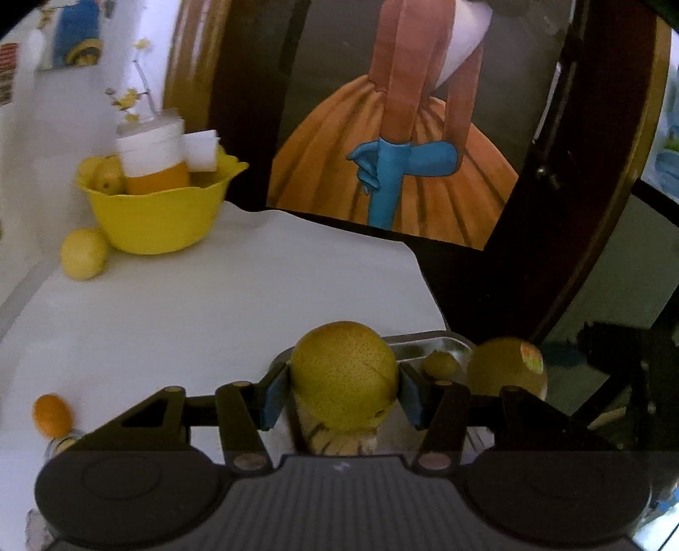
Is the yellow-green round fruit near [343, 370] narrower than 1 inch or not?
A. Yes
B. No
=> B
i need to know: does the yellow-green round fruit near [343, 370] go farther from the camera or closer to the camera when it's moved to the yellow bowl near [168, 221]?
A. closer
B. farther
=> B
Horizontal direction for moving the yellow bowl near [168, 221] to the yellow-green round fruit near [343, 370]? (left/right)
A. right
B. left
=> A
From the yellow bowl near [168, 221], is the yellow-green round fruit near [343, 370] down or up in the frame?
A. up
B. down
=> B
